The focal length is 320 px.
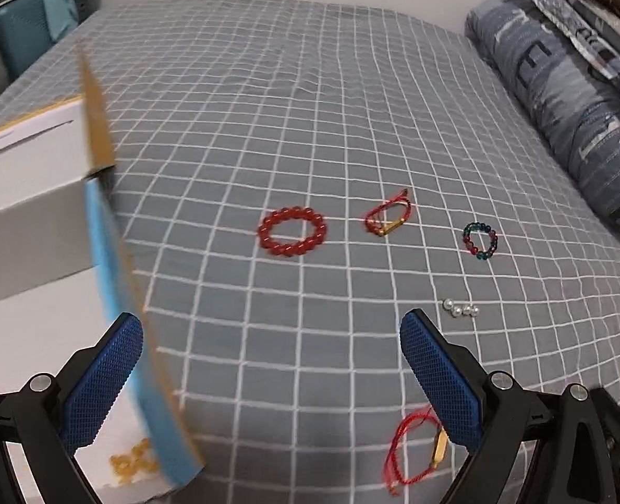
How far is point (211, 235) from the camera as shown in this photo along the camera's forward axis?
0.34 meters

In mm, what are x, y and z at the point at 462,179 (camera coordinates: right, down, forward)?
(258, -115, 483)

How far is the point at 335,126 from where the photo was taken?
1.691 ft

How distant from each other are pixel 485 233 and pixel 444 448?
0.30 metres

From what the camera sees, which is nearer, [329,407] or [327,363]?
[329,407]

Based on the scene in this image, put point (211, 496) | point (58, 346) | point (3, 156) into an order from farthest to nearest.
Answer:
point (3, 156), point (58, 346), point (211, 496)

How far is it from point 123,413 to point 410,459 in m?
0.26

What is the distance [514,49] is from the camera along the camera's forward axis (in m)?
0.66

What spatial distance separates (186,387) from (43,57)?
103.2 centimetres

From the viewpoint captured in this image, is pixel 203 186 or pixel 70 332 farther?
pixel 203 186

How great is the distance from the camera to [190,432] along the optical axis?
23.0 cm

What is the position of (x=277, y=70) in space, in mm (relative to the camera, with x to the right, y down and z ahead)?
(-64, -397, 622)

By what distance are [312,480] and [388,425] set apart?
83 mm

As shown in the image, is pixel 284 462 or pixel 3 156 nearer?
pixel 284 462

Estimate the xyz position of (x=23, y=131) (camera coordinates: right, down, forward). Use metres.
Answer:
(-0.408, -0.169, 0.297)

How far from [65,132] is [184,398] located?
15.53 inches

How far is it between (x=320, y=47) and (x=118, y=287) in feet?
2.60

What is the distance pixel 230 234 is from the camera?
1.140ft

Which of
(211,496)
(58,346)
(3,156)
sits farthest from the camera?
(3,156)

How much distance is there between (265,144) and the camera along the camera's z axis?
1.496 feet

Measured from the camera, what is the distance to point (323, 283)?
32.8 cm

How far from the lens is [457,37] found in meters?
0.88

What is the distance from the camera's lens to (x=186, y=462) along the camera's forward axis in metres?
0.16
